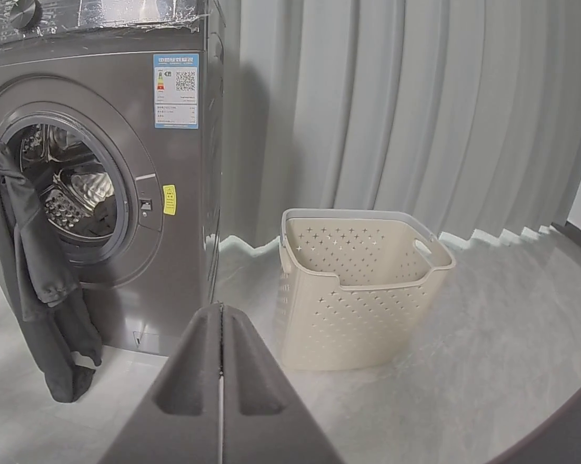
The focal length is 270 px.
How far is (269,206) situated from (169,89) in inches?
30.61

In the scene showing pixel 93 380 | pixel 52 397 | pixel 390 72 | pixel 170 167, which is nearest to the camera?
pixel 170 167

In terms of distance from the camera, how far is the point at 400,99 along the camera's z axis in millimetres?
956

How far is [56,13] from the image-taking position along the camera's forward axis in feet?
0.705

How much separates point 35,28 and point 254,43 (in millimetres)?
694

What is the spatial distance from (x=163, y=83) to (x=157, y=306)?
466 mm

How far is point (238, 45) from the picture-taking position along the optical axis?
0.769 metres

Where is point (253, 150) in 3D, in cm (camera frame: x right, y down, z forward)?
(-12.6, -29.1, 94.7)

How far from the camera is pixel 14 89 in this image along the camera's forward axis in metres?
0.267

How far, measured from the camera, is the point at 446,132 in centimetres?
106.3

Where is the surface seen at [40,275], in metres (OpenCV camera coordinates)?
(-0.400, 0.098, 0.339)

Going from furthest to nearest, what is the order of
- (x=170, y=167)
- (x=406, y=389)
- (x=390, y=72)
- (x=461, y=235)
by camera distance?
1. (x=461, y=235)
2. (x=390, y=72)
3. (x=406, y=389)
4. (x=170, y=167)

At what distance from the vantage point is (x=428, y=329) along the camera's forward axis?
916mm

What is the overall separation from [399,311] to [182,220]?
1.709ft

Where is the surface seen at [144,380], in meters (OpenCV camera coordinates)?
(-0.338, 0.399, 0.611)

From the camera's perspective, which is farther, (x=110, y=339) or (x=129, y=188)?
(x=110, y=339)

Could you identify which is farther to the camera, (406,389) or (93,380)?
(406,389)

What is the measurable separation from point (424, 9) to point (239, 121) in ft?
2.650

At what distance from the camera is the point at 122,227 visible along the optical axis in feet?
1.457

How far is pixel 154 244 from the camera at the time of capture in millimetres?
471

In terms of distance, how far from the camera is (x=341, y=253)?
2.757ft

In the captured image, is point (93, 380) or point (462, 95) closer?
point (93, 380)

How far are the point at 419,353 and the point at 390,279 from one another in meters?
0.247
